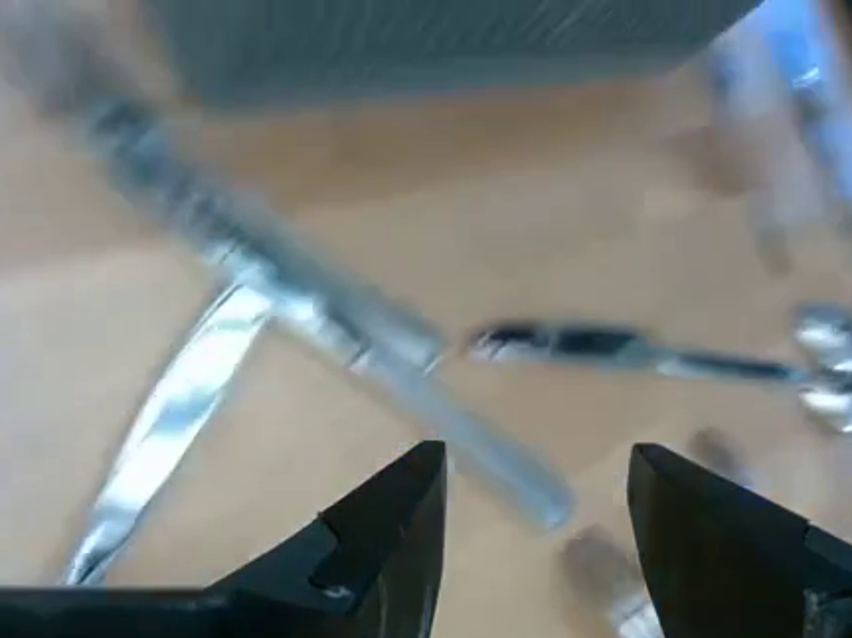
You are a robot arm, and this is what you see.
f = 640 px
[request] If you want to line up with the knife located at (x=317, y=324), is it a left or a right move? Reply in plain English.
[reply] Confirmed: left.
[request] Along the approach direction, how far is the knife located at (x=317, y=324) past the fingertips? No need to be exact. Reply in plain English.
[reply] About 13 cm, forward only.
